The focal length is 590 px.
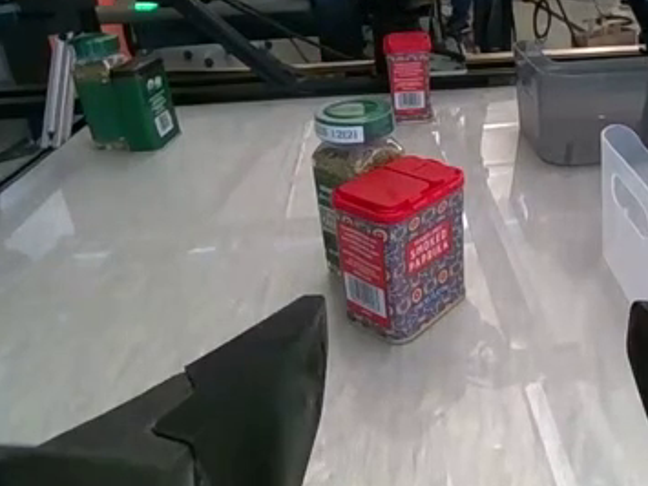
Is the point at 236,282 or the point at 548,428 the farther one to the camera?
the point at 236,282

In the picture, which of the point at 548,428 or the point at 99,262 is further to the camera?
the point at 99,262

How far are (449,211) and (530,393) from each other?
0.099 m

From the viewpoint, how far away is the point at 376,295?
11.92 inches

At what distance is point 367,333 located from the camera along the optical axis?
1.039ft

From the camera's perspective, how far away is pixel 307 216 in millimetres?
446

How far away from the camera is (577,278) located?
1.091 feet

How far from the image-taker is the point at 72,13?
0.654 meters

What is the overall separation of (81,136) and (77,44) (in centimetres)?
11.2

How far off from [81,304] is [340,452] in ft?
0.672

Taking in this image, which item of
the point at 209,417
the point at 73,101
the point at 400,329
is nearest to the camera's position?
the point at 209,417

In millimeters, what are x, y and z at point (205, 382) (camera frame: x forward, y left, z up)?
(74, 14, -17)

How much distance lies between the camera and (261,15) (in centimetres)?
86.2

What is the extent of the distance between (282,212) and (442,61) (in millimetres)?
413

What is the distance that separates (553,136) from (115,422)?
1.524 ft

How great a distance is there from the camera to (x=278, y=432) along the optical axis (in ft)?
0.268

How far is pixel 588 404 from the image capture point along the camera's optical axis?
9.79 inches

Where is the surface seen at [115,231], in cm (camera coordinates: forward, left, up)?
(46.1, 14.8, 0.9)

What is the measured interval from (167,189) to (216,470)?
477 mm

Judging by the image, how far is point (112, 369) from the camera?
320mm

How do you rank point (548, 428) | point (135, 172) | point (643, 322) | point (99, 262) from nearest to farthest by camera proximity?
1. point (643, 322)
2. point (548, 428)
3. point (99, 262)
4. point (135, 172)

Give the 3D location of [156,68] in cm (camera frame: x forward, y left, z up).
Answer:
(61.0, 16.2, 17.2)
